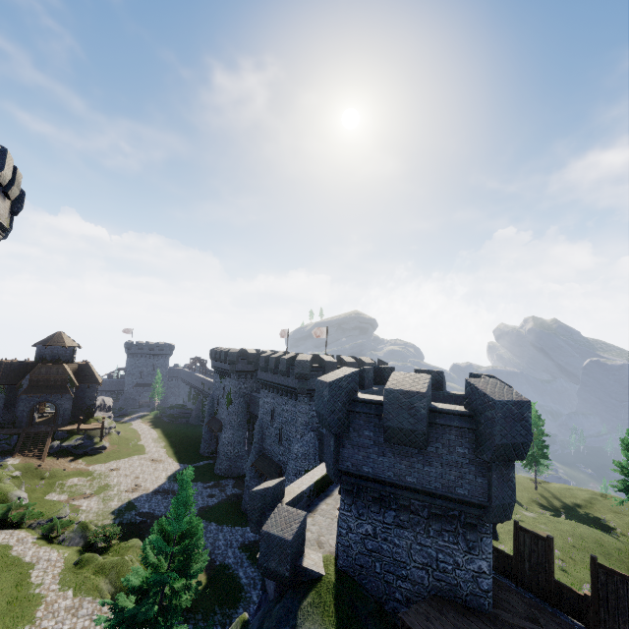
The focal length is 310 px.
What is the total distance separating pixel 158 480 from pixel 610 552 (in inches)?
2048

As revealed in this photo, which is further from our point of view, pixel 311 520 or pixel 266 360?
pixel 266 360

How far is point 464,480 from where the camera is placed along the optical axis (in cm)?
956

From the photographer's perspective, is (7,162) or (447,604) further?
(7,162)

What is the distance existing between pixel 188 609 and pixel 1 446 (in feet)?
124

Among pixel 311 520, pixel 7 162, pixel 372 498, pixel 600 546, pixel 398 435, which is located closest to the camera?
pixel 398 435

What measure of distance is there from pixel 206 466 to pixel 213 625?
28065 millimetres

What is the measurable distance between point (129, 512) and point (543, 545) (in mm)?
36430

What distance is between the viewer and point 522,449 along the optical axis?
9.23 meters

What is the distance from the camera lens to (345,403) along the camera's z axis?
11422 mm

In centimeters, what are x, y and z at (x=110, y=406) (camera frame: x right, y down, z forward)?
(-3880, 1749, 5984)

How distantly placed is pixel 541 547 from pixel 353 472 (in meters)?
6.42

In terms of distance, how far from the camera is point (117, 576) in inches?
810

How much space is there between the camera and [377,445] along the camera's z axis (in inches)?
428

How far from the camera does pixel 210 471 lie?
44719 mm

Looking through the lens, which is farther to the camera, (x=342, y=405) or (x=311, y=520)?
(x=311, y=520)

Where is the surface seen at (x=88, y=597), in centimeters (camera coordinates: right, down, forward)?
(-1369, 1715, 1909)

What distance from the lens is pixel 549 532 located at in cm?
3562

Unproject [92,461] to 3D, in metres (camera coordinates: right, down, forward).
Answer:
(-31.27, 20.73, 44.38)

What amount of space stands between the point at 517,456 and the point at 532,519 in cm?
4130

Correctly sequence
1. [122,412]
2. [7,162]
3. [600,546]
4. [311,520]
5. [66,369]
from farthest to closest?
[122,412]
[66,369]
[600,546]
[7,162]
[311,520]

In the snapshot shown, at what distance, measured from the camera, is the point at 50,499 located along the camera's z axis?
3362 centimetres

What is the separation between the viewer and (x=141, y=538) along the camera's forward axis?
28.8 m
